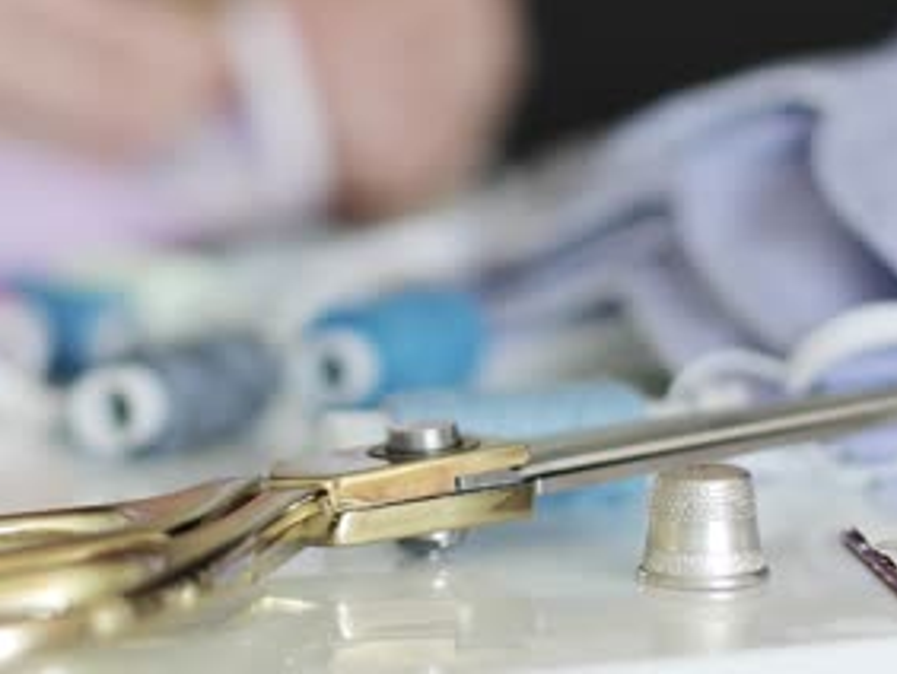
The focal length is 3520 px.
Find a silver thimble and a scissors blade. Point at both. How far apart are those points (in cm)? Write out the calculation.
Silver thimble: pixel (704, 529), depth ≈ 61.4 cm
Scissors blade: pixel (739, 430), depth ≈ 66.0 cm
Gap in the image plane ≈ 1.9 cm
Depth gap = 66.0 − 61.4 = 4.6 cm
Total distance = √(gap in the image plane² + depth gap²) = √(1.9² + 4.6²) = 5.0 cm
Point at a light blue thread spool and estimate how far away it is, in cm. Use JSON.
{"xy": [532, 421], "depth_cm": 69.3}
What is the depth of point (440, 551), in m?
0.651
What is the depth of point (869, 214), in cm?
73.8
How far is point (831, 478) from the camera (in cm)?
70.9
